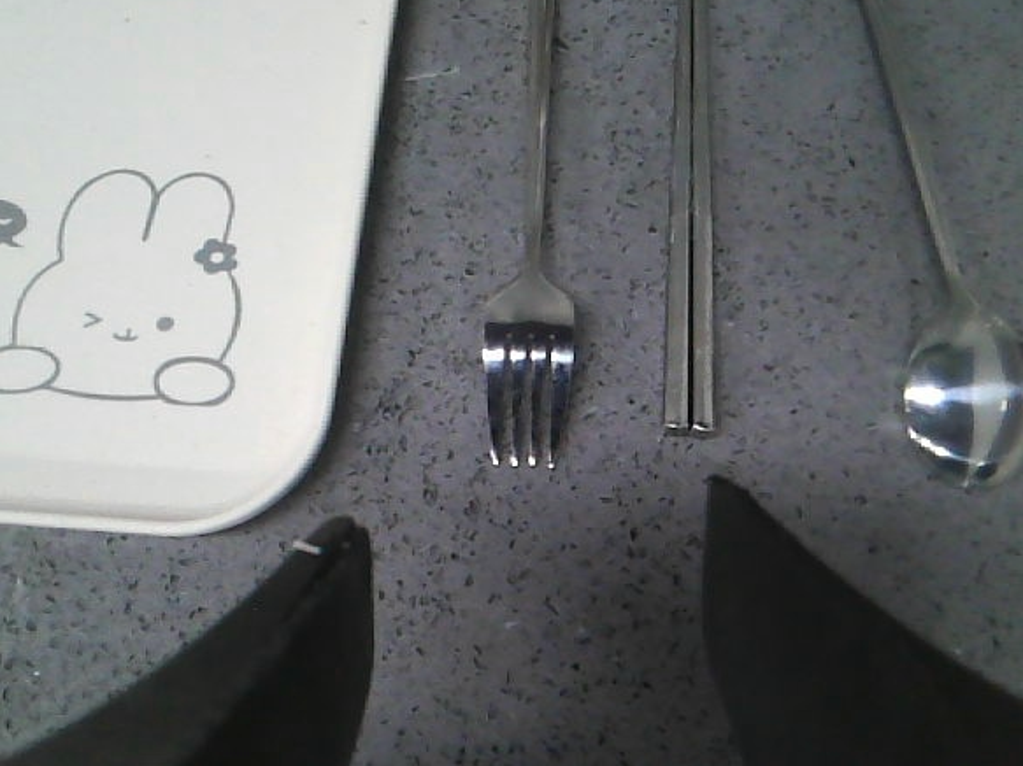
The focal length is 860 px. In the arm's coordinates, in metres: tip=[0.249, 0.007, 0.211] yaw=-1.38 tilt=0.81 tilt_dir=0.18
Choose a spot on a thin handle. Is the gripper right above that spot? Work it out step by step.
Thin handle: at (888, 51)
Where the gripper would land: (548, 655)
Error right in the image ≈ 0.115 m
Error up in the image ≈ 0.183 m
Image right, in the arm's axes = (cos(yaw), sin(yaw)) = (cos(-1.38), sin(-1.38)) = (0.190, -0.982)
Image up, in the arm's axes = (-sin(yaw), cos(yaw)) = (0.982, 0.190)
Move = error right × image right + error up × image up = 0.115 × (0.190, -0.982) + 0.183 × (0.982, 0.190) = (0.202, -0.078) m
Goal = tip + move = (0.249, 0.007) + (0.202, -0.078) = (0.451, -0.071) m
Distance to move = √(0.202² + (-0.078)²) = 0.217 m
Lined up (within 0.02 m)? 0.217 ≥ 0.02, so no
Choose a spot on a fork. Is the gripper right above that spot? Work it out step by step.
Fork: at (529, 316)
Where the gripper would land: (548, 655)
Error right in the image ≈ -0.003 m
Error up in the image ≈ 0.085 m
Image right, in the arm's axes = (cos(yaw), sin(yaw)) = (cos(-1.38), sin(-1.38)) = (0.190, -0.982)
Image up, in the arm's axes = (-sin(yaw), cos(yaw)) = (0.982, 0.190)
Move = error right × image right + error up × image up = -0.003 × (0.190, -0.982) + 0.085 × (0.982, 0.190) = (0.083, 0.019) m
Goal = tip + move = (0.249, 0.007) + (0.083, 0.019) = (0.332, 0.026) m
Distance to move = √(0.083² + 0.019²) = 0.085 m
Lined up (within 0.02 m)? 0.085 ≥ 0.02, so no
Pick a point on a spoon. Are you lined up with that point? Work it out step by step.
Spoon: at (974, 386)
Where the gripper would land: (548, 655)
Error right in the image ≈ 0.117 m
Error up in the image ≈ 0.067 m
Image right, in the arm's axes = (cos(yaw), sin(yaw)) = (cos(-1.38), sin(-1.38)) = (0.190, -0.982)
Image up, in the arm's axes = (-sin(yaw), cos(yaw)) = (0.982, 0.190)
Move = error right × image right + error up × image up = 0.117 × (0.190, -0.982) + 0.067 × (0.982, 0.190) = (0.088, -0.102) m
Goal = tip + move = (0.249, 0.007) + (0.088, -0.102) = (0.337, -0.095) m
Distance to move = √(0.088² + (-0.102)²) = 0.135 m
Lined up (within 0.02 m)? 0.135 ≥ 0.02, so no
